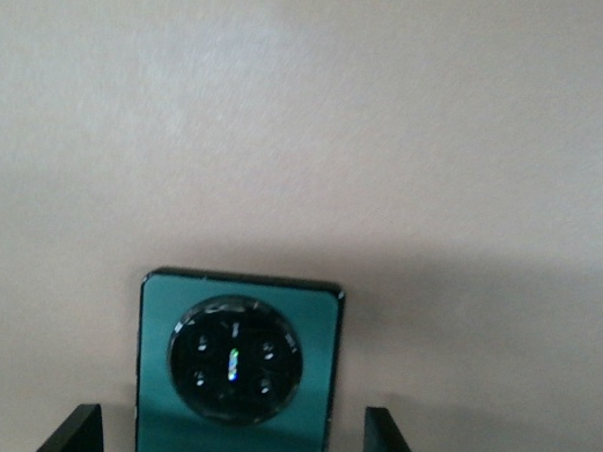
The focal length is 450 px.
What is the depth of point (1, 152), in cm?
16.4
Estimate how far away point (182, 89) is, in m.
0.156
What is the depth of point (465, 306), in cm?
16.0
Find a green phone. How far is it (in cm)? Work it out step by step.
Pixel: (232, 406)
Opposite edges: (138, 398), (331, 408)
Size in the image = sqrt((331 - 138)^2 + (408 - 398)^2) = 193 px
True size ≈ 6.8 cm
Depth = focal length * true size / size in the image = 450 * 6.8 / 193 = 15.9 cm
